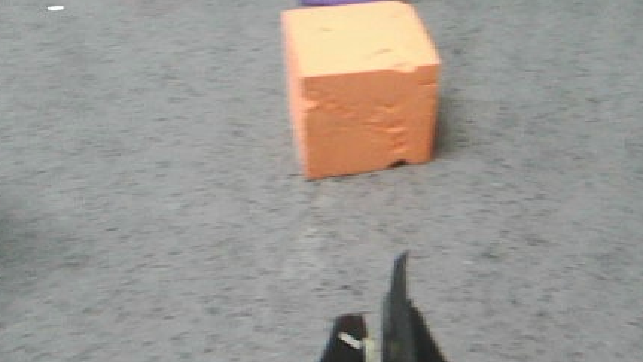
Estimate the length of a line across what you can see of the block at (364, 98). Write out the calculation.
Physical span ~ 8.0 cm
Opposite edges: (357, 5), (370, 169)
Apparent span = sqrt((370 - 357)**2 + (169 - 5)**2) = 165 px
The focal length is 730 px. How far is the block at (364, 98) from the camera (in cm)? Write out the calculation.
Distance from the camera = focal length * physical span / apparent span = 730 * 8.0 / 165 = 35.4 cm
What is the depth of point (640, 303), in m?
0.298
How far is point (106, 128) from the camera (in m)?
0.382
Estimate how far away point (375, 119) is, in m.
0.336
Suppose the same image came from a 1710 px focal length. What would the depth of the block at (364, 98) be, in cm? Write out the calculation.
Distance from the camera = focal length * physical span / apparent span = 1710 * 8.0 / 165 = 82.9 cm
